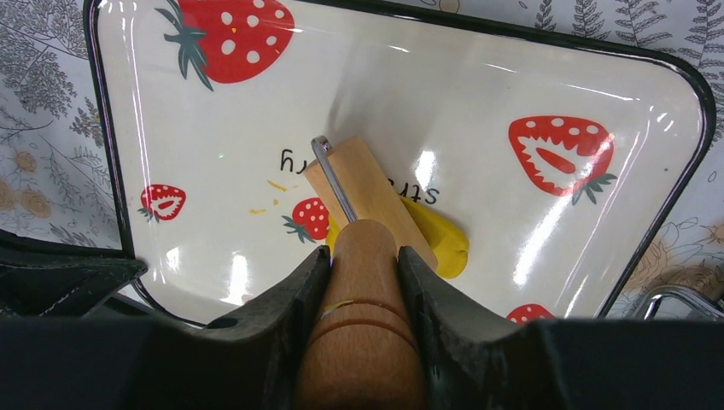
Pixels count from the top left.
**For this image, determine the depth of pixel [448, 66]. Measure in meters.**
About 0.206 m from the camera.

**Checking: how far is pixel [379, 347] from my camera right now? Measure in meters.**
About 0.083 m.

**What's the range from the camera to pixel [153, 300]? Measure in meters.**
Looks like 0.321 m.

